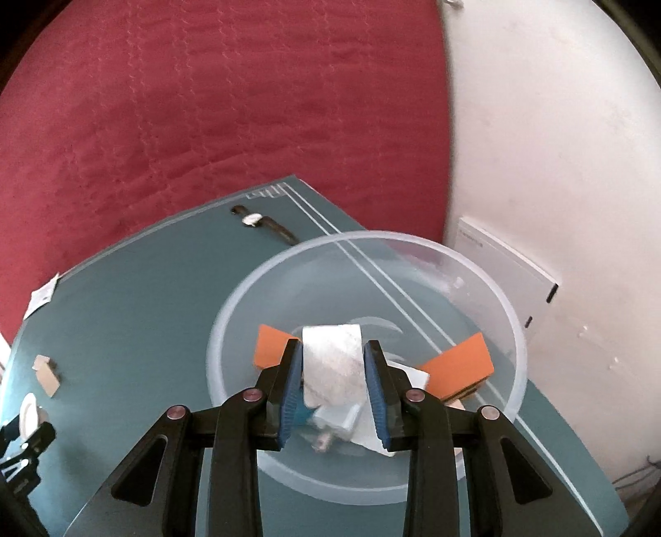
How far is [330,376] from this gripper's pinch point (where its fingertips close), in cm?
1.6

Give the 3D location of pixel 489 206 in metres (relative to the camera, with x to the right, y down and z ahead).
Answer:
(0.469, -0.224, 0.638)

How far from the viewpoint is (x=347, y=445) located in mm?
135

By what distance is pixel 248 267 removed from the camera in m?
0.284

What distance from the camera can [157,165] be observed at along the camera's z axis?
39.1cm

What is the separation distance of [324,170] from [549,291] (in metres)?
0.668

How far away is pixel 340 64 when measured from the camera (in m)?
0.412

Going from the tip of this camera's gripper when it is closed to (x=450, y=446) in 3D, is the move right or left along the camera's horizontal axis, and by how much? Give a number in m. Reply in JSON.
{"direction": "right", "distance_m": 0.030}

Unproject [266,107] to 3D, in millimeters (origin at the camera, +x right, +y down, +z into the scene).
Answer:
(-135, -353, 421)

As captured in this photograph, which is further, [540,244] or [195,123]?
[540,244]

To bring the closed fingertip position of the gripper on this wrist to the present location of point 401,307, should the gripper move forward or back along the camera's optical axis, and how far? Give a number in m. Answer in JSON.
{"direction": "forward", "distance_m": 0.088}

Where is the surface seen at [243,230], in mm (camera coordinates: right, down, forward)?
(-132, -75, 355)

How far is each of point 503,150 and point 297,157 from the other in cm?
54.5

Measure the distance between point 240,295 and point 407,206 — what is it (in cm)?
62.8

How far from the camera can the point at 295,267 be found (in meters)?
0.236

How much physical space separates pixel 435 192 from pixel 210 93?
67.2 centimetres

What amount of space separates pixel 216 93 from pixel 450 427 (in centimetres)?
57.3

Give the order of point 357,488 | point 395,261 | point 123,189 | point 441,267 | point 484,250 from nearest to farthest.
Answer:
point 357,488, point 441,267, point 395,261, point 123,189, point 484,250

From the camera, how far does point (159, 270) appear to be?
0.303m

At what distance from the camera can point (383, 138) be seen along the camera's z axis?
1.824ft

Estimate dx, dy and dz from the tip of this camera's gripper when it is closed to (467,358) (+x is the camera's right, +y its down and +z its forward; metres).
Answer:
(0.083, 0.012, 0.009)

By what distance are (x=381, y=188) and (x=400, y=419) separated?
641 millimetres

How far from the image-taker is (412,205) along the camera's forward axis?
27.89 inches

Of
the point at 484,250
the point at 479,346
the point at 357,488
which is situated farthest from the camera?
the point at 484,250

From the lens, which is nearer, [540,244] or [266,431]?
[266,431]

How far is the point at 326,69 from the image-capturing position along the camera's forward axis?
16.18 inches

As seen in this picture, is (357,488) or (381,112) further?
(381,112)
